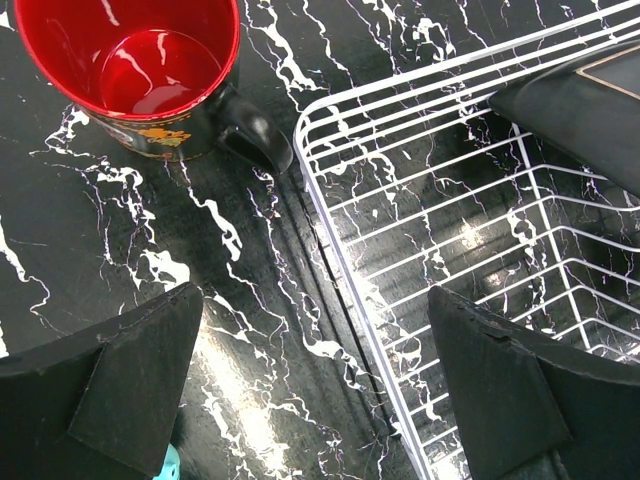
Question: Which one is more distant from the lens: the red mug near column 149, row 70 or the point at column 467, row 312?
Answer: the red mug near column 149, row 70

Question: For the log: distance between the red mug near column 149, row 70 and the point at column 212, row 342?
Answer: 21.2 cm

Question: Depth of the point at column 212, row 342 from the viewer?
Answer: 30.6 cm

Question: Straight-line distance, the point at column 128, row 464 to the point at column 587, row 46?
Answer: 49.3 cm

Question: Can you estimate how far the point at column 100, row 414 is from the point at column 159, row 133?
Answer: 17.4 cm

